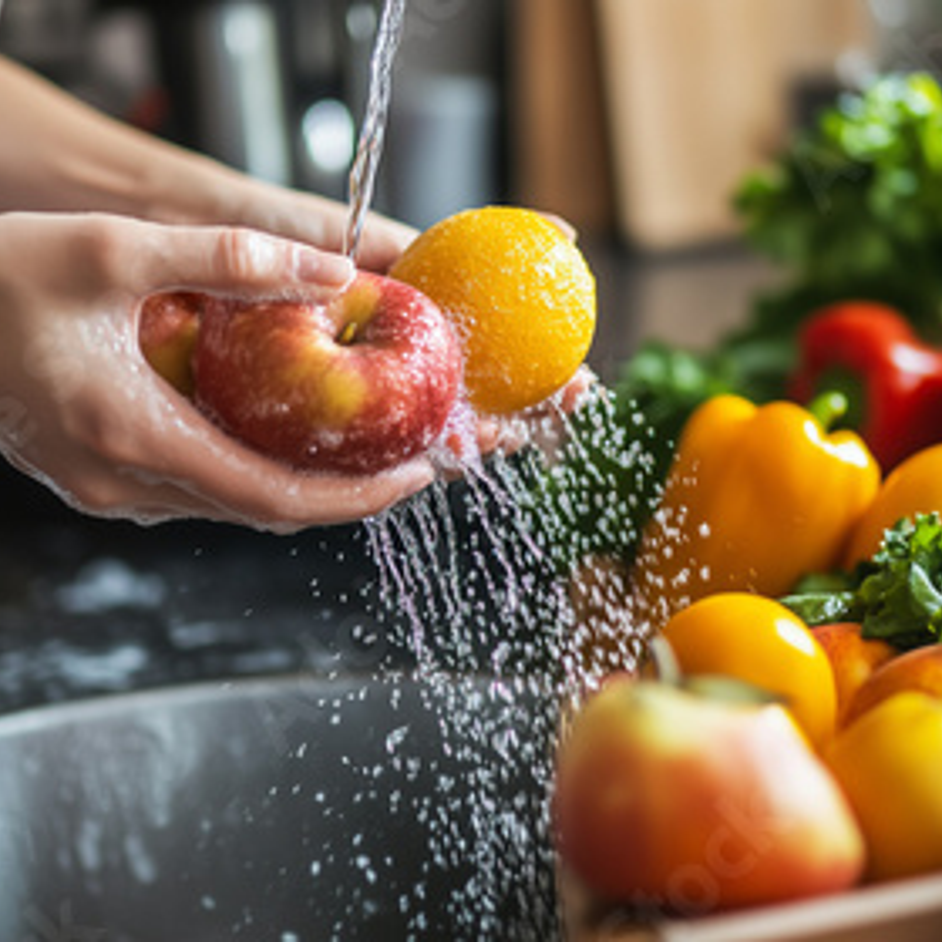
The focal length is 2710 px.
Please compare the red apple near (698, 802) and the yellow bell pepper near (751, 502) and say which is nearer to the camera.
The red apple

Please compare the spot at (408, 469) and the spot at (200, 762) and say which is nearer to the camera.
The spot at (408, 469)

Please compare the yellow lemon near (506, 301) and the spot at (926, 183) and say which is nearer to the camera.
The yellow lemon near (506, 301)

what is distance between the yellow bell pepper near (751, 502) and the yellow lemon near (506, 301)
Roughly 168 millimetres

